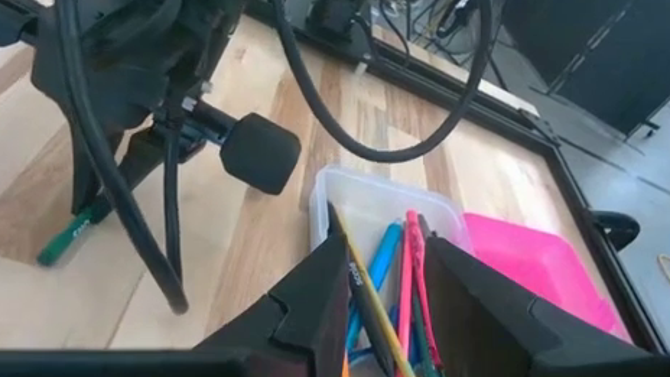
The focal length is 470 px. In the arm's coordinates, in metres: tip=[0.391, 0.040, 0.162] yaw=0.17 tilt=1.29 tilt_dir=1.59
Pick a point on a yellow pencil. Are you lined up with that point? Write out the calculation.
Yellow pencil: at (386, 325)
Where the gripper would land if it went straight down: below the picture
Error right in the picture ≈ 0.099 m
Error up in the picture ≈ 0.098 m
Picture right, in the arm's axes = (cos(yaw), sin(yaw)) = (cos(0.17), sin(0.17)) = (0.986, 0.169)
Picture up, in the arm's axes = (-sin(yaw), cos(yaw)) = (-0.169, 0.986)
Move = error right × picture right + error up × picture up = 0.099 × (0.986, 0.169) + 0.098 × (-0.169, 0.986) = (0.081, 0.113) m
New position = tip + move = (0.391, 0.040) + (0.081, 0.113) = (0.472, 0.153) m
Distance to move = √(0.081² + 0.113²) = 0.139 m
Lined up (within 0.02 m)? 0.139 ≥ 0.02, so no
